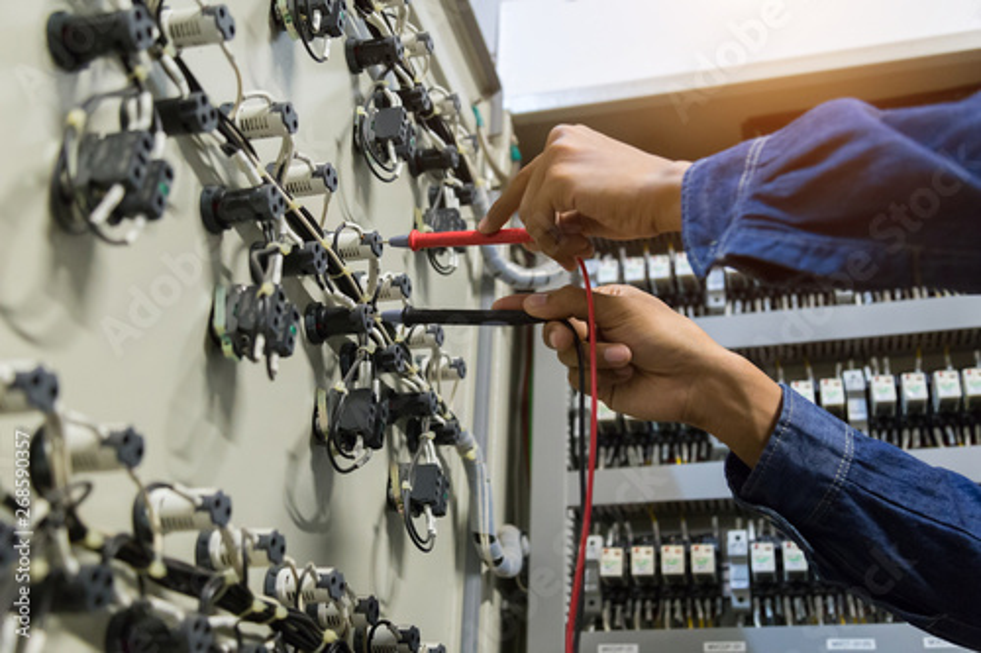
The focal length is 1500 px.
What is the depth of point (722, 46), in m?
1.48
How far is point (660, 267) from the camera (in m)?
1.47
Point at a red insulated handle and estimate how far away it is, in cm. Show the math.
Position in the image: (465, 238)
Opposite edges: (409, 242), (530, 236)
Apparent span = √((530 - 409)² + (242 - 236)²) = 121 px
True span ≈ 8.5 cm
Distance = focal length · true span / apparent span = 1500 · 8.5 / 121 = 105.4 cm
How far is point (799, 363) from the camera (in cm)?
147.4
